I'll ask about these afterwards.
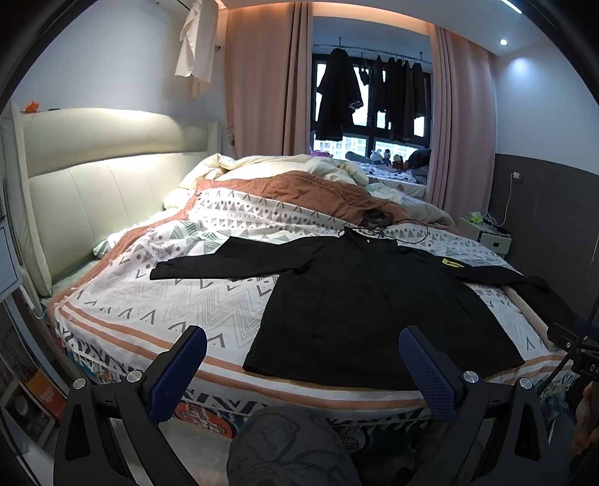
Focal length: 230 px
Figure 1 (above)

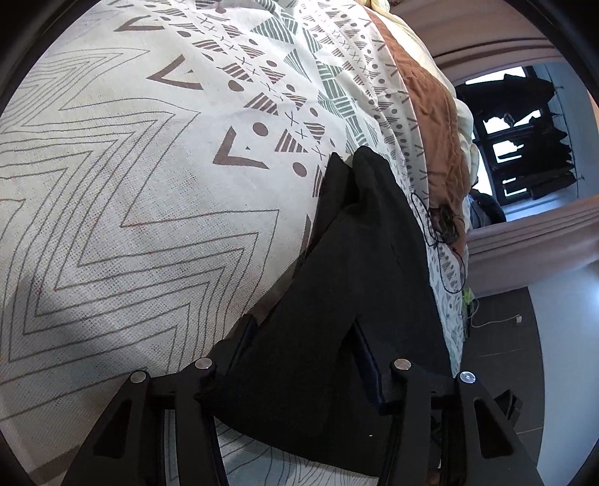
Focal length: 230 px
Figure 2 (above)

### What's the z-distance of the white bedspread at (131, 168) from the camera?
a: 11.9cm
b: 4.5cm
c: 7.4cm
c

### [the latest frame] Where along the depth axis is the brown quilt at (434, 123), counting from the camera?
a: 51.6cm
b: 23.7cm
a

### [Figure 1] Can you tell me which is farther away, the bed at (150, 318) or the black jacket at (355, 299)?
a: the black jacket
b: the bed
a

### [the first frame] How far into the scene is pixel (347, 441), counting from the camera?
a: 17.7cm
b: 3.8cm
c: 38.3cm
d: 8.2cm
c

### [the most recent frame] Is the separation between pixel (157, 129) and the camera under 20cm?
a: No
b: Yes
b

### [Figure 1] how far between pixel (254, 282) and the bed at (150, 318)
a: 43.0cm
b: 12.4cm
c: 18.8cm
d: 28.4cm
d

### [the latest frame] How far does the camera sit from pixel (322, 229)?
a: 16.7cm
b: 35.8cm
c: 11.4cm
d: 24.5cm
a

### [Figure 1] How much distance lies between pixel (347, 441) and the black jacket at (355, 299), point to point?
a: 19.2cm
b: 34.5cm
b

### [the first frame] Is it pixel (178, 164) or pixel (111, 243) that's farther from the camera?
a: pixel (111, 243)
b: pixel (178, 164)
b

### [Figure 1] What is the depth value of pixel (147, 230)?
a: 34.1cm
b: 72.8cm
b

